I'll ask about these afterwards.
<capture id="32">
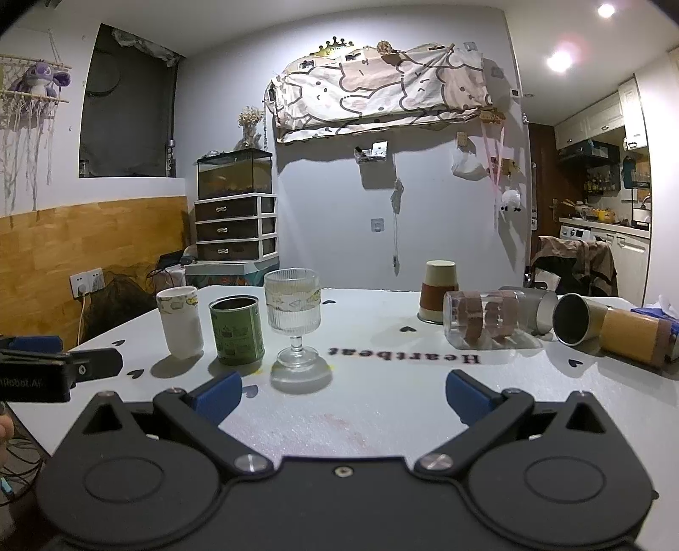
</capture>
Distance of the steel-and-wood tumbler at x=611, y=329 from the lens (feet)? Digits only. 1.2
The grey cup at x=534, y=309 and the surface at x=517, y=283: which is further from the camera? surface at x=517, y=283
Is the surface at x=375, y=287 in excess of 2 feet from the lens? Yep.
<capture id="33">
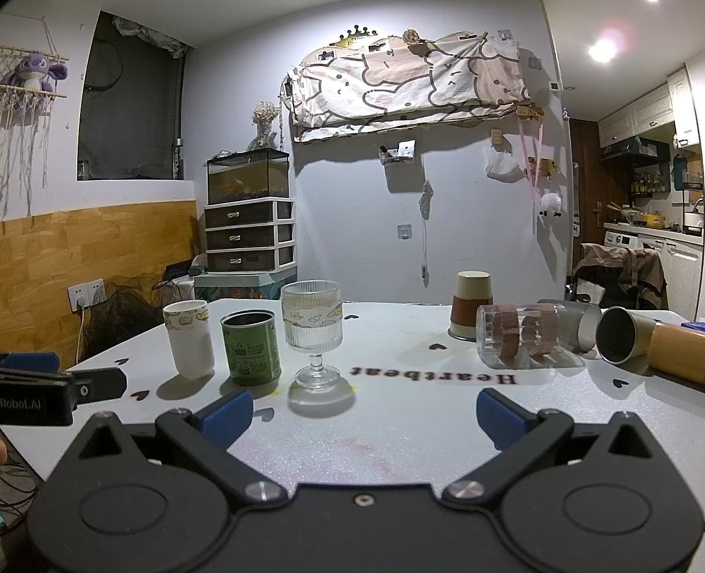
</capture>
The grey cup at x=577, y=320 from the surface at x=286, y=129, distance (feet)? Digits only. 4.4
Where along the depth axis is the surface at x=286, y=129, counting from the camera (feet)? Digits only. 4.5
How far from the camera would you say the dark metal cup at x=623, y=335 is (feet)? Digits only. 1.3
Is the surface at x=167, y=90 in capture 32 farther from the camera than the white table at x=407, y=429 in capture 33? Yep.
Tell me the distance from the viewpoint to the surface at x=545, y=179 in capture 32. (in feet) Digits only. 9.0
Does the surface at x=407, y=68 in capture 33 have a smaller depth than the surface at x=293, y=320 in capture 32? Nope.
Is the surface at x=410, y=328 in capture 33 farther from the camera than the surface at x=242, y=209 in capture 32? Nope.
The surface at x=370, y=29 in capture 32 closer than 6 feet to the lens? Yep.
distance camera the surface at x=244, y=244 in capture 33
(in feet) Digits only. 4.2
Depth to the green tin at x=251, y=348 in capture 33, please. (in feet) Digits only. 1.4
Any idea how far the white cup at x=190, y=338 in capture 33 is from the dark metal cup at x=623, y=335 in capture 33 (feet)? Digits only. 2.0
